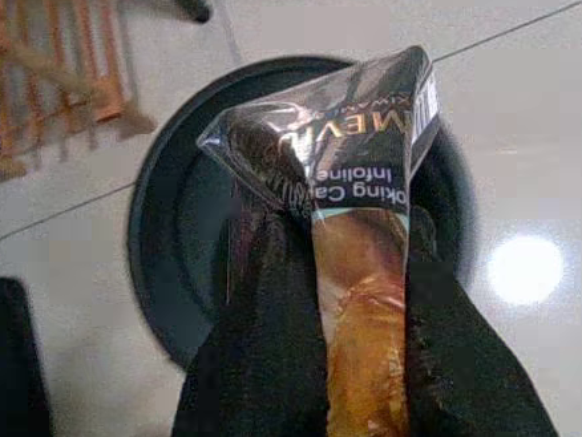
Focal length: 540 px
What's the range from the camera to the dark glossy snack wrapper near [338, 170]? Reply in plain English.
The range from the camera to the dark glossy snack wrapper near [338, 170] is 7.4 cm.
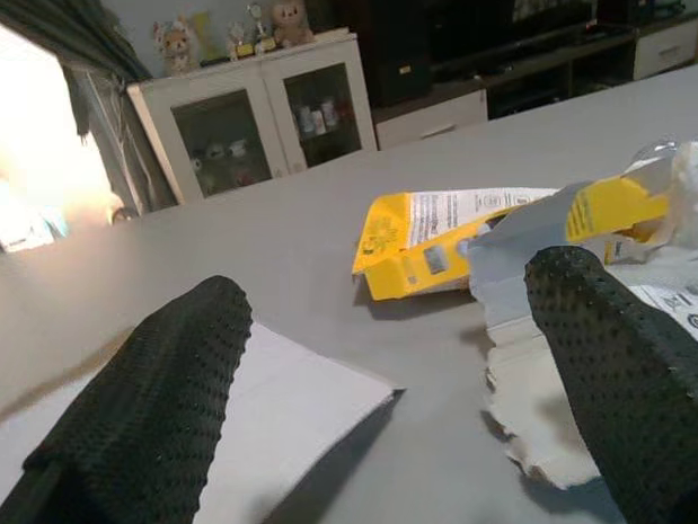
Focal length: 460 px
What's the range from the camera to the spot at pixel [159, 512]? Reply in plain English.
The range from the camera to the spot at pixel [159, 512] is 6.4 cm.
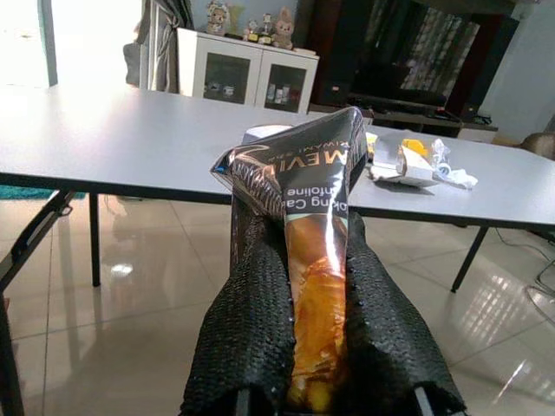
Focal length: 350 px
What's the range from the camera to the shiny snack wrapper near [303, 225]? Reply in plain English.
The range from the camera to the shiny snack wrapper near [303, 225] is 7.2 cm.
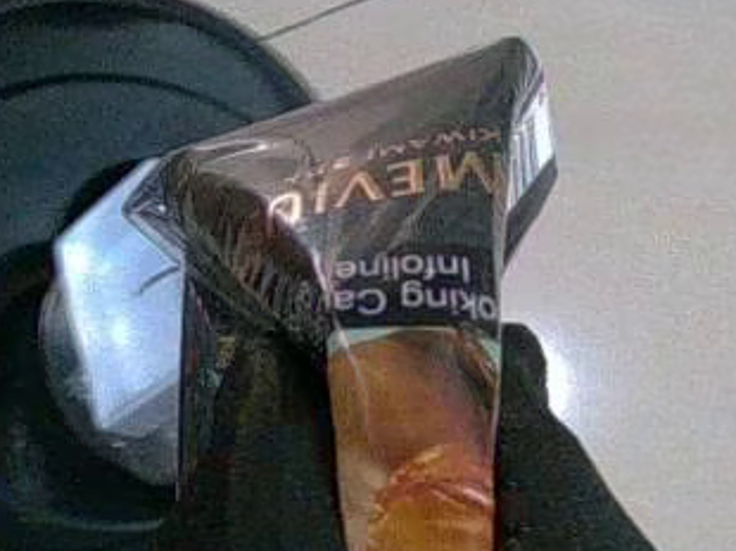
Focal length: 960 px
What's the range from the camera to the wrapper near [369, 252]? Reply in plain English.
The range from the camera to the wrapper near [369, 252] is 7.7 cm.
